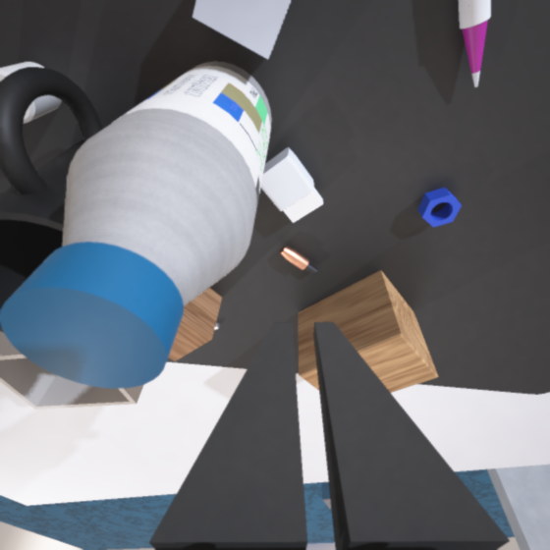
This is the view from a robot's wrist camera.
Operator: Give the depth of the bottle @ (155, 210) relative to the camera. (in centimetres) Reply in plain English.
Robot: The depth of the bottle @ (155, 210) is 7.2 cm.
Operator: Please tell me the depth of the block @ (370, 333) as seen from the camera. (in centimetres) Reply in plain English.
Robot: The photo places the block @ (370, 333) at a depth of 20.9 cm.
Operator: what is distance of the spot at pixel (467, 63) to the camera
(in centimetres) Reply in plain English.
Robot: In camera coordinates, the spot at pixel (467, 63) has a depth of 15.8 cm.
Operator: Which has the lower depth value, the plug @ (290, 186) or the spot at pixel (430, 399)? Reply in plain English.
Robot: Measured from the camera, the closer of the plug @ (290, 186) and the spot at pixel (430, 399) is the plug @ (290, 186).
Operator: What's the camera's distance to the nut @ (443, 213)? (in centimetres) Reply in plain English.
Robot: Measured from the camera, the nut @ (443, 213) is 20.5 cm away.
